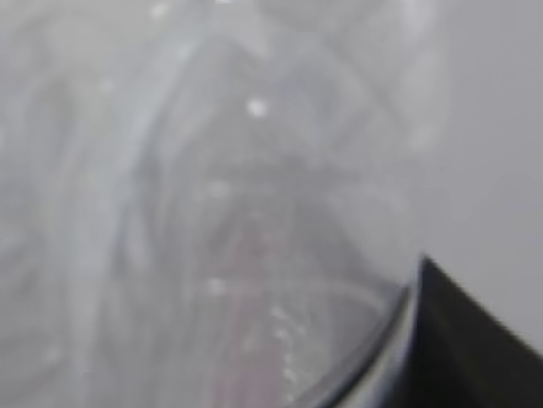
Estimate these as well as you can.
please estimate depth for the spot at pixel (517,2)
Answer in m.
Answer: 0.356 m.
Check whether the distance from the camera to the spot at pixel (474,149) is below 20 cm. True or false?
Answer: False.
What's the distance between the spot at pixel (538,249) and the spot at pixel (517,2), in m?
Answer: 0.098 m.
